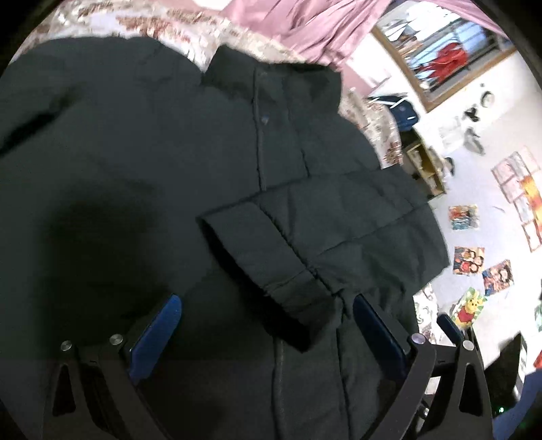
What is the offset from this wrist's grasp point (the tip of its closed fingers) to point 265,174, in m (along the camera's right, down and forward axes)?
(-0.002, -0.090, 0.052)

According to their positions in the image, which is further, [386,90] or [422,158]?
[422,158]

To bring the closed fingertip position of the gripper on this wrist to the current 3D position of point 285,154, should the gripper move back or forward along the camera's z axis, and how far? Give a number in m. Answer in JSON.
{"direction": "forward", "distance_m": 0.079}

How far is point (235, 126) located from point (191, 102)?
5.1 centimetres

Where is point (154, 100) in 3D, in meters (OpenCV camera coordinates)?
(-0.093, -0.111, 0.126)

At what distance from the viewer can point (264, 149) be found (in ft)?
0.638

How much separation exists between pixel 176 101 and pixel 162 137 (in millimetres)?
56

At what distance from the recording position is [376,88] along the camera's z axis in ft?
3.206

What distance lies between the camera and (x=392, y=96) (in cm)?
98.5

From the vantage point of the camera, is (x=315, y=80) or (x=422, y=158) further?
(x=422, y=158)

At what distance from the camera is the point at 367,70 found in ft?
2.816

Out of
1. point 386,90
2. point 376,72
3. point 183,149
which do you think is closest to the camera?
point 183,149

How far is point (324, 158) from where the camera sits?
0.239 meters

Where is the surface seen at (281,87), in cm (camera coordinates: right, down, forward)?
(2.1, -23.0, 26.4)

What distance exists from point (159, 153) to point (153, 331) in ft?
0.355

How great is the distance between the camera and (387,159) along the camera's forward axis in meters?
0.839

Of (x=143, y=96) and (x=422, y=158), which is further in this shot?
(x=422, y=158)

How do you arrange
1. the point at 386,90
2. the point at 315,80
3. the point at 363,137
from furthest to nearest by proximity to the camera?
1. the point at 386,90
2. the point at 363,137
3. the point at 315,80

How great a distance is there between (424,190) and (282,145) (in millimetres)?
2315

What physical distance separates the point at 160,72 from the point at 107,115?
0.099 m

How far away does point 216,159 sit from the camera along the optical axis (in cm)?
15.4

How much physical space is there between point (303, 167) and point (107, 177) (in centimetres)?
18.5

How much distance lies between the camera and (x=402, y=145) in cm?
103.6

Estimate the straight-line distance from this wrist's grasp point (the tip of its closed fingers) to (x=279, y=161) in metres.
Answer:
0.129

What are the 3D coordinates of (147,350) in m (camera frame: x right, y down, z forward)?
(-0.050, 0.047, 0.067)

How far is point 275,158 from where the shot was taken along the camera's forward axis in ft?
0.650

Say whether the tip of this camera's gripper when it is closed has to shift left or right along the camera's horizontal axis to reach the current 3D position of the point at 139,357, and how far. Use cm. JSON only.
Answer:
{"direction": "left", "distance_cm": 4.9}
